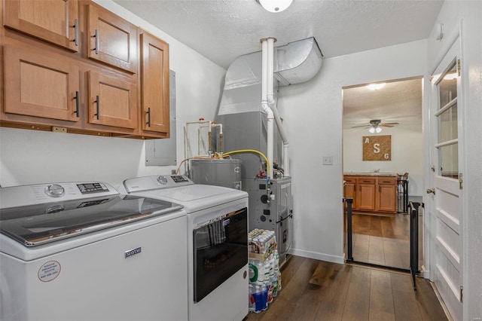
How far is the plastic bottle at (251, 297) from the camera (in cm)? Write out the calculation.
Edges: (251, 283), (251, 312)
True size ≈ 22.7 cm
Apparent size = 312 − 283 = 29 px
Focal length ≈ 240 px
Depth = focal length × true size / apparent size = 240 × 22.7 / 29 = 187.9 cm
